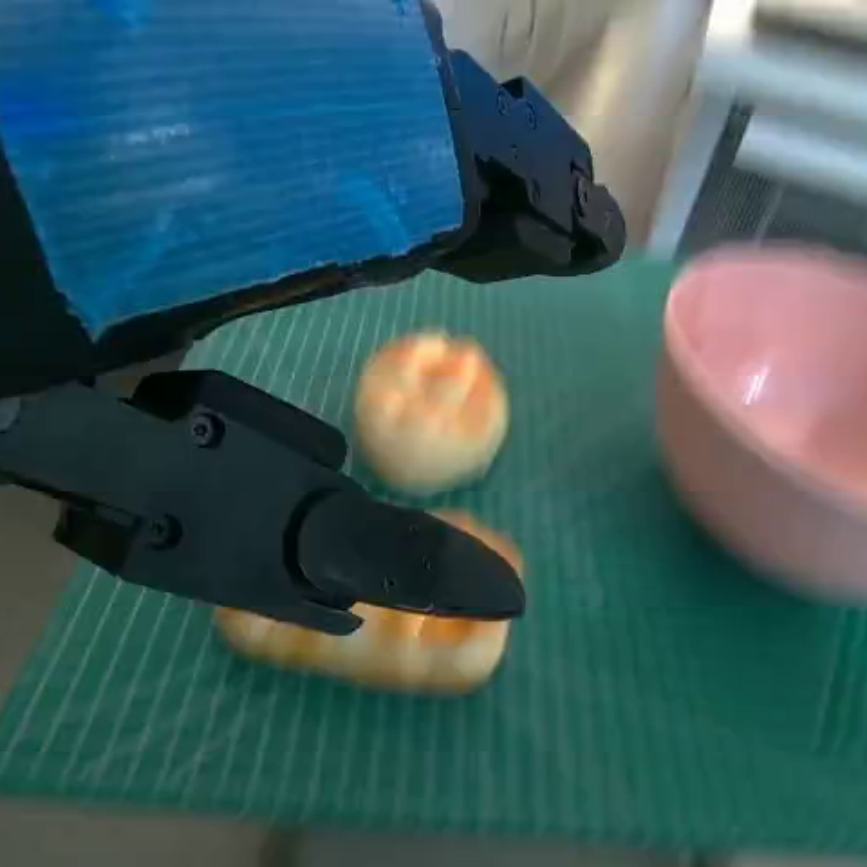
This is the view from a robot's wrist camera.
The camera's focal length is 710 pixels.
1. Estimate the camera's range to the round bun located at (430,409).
~12 in
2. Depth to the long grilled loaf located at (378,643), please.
~10 in
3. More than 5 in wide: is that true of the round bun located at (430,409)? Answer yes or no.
no
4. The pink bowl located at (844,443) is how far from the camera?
~16 in
